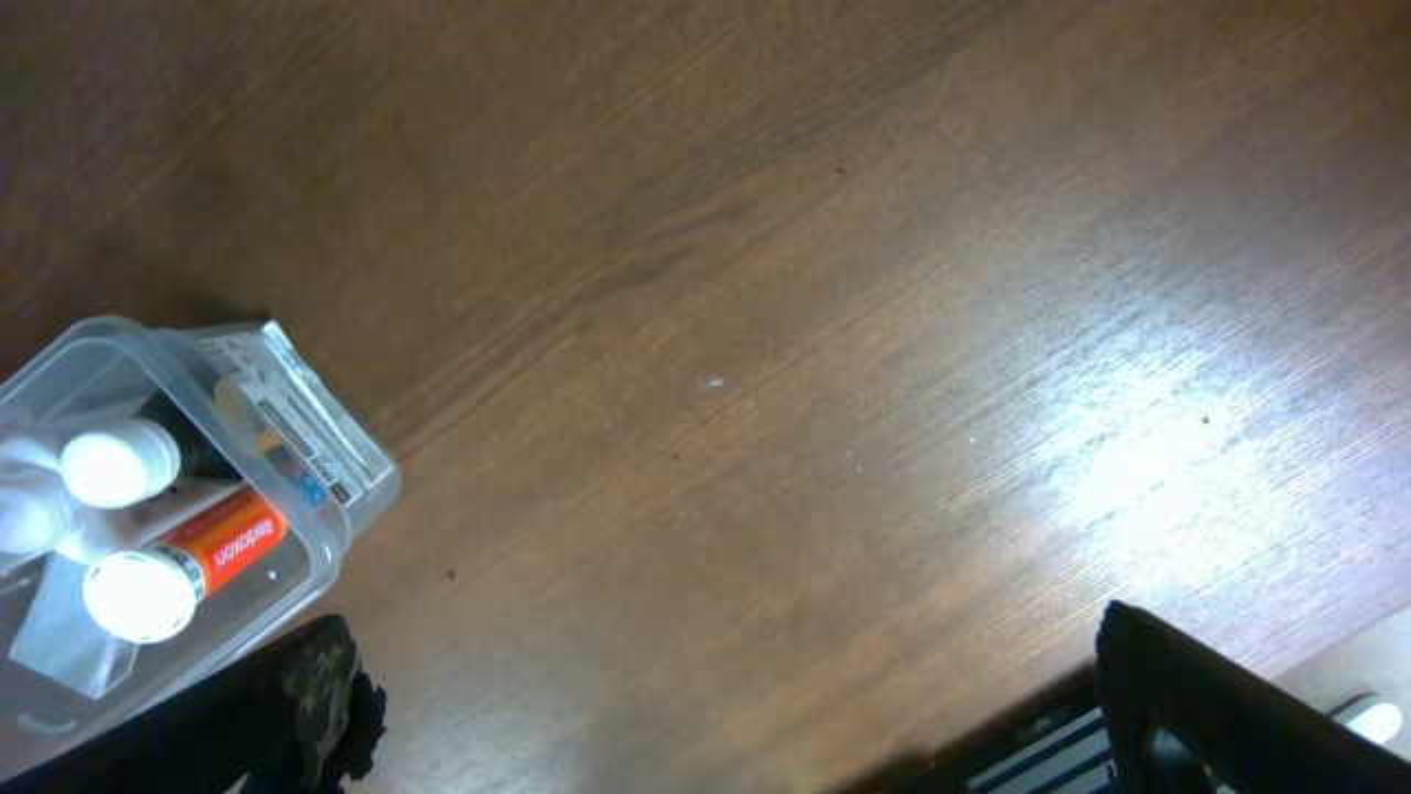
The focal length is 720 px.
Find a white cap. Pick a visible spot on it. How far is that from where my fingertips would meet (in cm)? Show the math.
Where the fingertips would meet: at (697, 657), depth ≈ 9.5 cm
White cap: at (120, 462), depth ≈ 25.2 cm
Forward = object depth - fingertip depth = 25.2 - 9.5 = 15.7 cm
Right of the fingertips ≈ -20.6 cm
Down from the fingertips ≈ -1.1 cm
Total distance = sqrt(forward^2 + right^2 + down^2) = sqrt(15.7^2 + (-20.6)^2 + (-1.1)^2) = 25.9 cm
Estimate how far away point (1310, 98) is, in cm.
32.4
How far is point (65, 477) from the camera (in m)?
0.254
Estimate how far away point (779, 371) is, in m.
0.358
